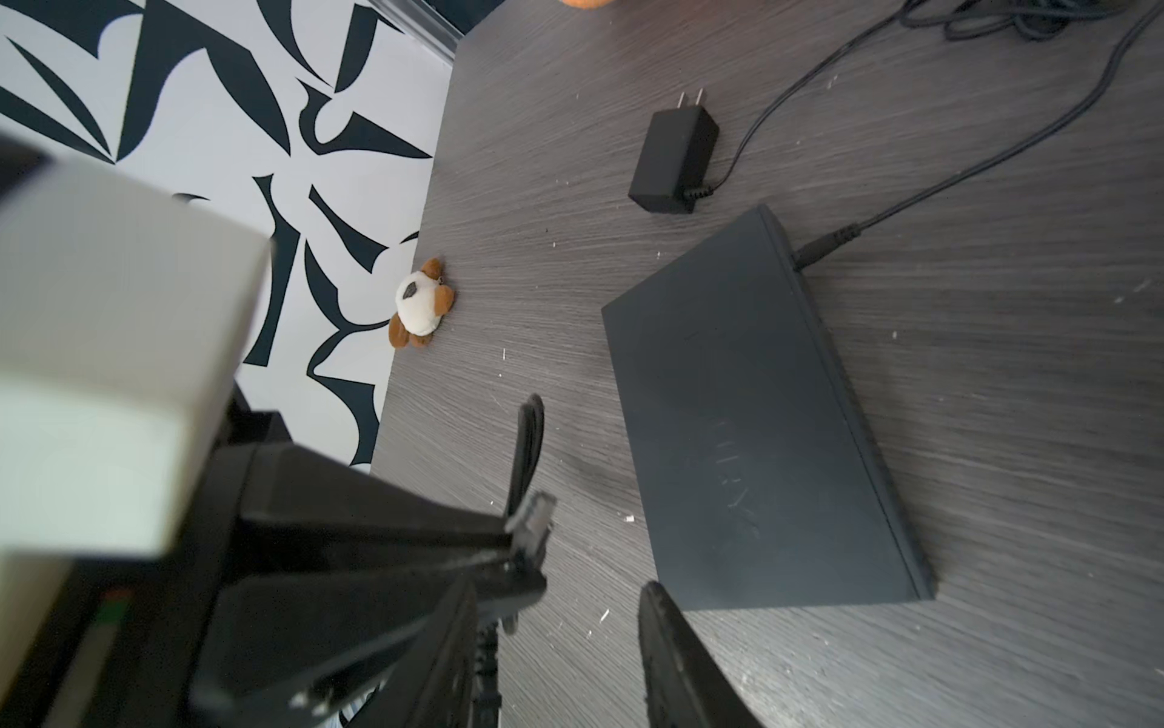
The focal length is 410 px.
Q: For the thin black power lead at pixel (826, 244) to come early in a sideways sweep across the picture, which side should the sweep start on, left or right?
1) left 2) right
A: 2)
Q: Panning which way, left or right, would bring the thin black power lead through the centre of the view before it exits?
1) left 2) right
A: 2)
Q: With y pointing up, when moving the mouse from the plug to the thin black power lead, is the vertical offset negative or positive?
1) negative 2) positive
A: 1)
